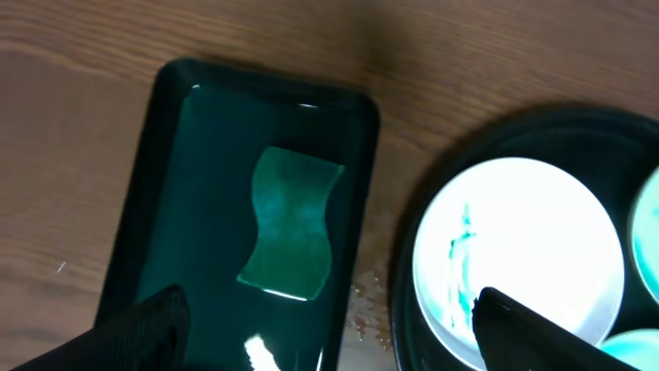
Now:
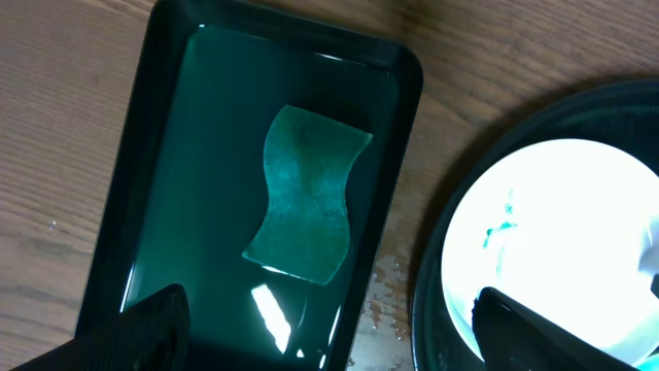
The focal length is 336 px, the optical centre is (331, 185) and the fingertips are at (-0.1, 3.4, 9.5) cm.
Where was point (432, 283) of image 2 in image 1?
[409, 293]
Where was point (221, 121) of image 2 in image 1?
[214, 163]
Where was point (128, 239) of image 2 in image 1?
[133, 271]
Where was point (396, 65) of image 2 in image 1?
[358, 108]
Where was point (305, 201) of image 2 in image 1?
[290, 227]
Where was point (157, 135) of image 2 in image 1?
[159, 179]
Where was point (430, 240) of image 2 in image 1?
[402, 252]
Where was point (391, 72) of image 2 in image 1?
[355, 114]
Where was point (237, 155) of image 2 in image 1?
[228, 192]
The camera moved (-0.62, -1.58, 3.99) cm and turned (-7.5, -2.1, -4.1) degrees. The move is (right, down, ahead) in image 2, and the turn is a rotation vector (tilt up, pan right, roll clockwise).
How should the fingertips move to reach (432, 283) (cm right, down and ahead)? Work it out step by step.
In image 1: (409, 293)
Lens distortion: small
Without the rotation = (409, 293) rotated by (7.5, 2.1, 4.1) degrees = (413, 252)
Disparity in y = 252 − 283 = -31 px
Pixels from centre = 252 − 185 = 67 px
Depth = (focal length × move down − pixels from centre × move ahead) ÷ disparity = (336 × (-1.58) − 67 × 3.99) ÷ (-31) = (-530.88 − 267.33) ÷ (-31) = -798.21 ÷ (-31) = 25.7 cm
Right of the camera = (x − centre x) × depth ÷ focal length = (432 − 331) × 25.7 ÷ 336 = 7.7 cm
Down from the camera = (y − centre y) × depth ÷ focal length = (283 − 185) × 25.7 ÷ 336 = 7.5 cm
Offset = (right, down, depth) − fingertips = (7.7, 7.5, 25.7) − (-0.1, 3.4, 9.5) = (7.8, 4.1, 16.2) cm
Between the fingers? no
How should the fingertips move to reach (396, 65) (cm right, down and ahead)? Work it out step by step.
In image 1: (358, 108)
Lens distortion: small
Without the rotation = (358, 108) rotated by (7.5, 2.1, 4.1) degrees = (379, 62)
Disparity in x = 379 − 396 = -17 px
Pixels from centre = 379 − 331 = 48 px
Depth = (focal length × move right − pixels from centre × move ahead) ÷ disparity = (336 × (-0.62) − 48 × 3.99) ÷ (-17) = (-208.32 − 191.52) ÷ (-17) = -399.84 ÷ (-17) = 23.5 cm
Right of the camera = (x − centre x) × depth ÷ focal length = (396 − 331) × 23.5 ÷ 336 = 4.5 cm
Down from the camera = (y − centre y) × depth ÷ focal length = (65 − 185) × 23.5 ÷ 336 = -8.4 cm
Offset = (right, down, depth) − fingertips = (4.5, -8.4, 23.5) − (-0.1, 3.4, 9.5) = (4.6, -11.8, 14.0) cm
Between the fingers? no
